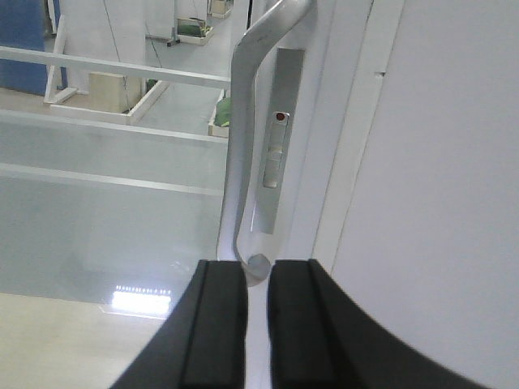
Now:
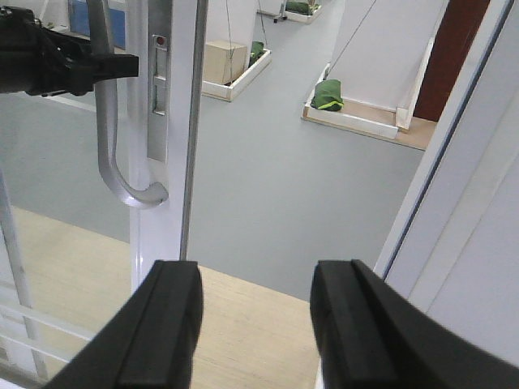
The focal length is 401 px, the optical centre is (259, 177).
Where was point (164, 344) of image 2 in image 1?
on the gripper
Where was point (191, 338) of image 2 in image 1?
on the gripper
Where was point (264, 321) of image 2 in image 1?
hidden
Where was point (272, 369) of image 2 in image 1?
out of view
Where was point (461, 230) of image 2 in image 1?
[335, 222]
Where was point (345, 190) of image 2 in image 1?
hidden
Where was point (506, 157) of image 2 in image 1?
[355, 153]
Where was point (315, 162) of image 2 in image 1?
hidden
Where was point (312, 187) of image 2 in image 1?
hidden
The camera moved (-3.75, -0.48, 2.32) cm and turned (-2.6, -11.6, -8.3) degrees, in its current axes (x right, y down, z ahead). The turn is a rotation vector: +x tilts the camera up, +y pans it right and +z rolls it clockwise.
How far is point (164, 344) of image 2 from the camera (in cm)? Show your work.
In image 1: it moves with the camera, so can't triangulate
Depth ≈ 7.6 cm
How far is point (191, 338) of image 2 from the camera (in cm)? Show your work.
In image 1: it moves with the camera, so can't triangulate
Depth ≈ 9.1 cm
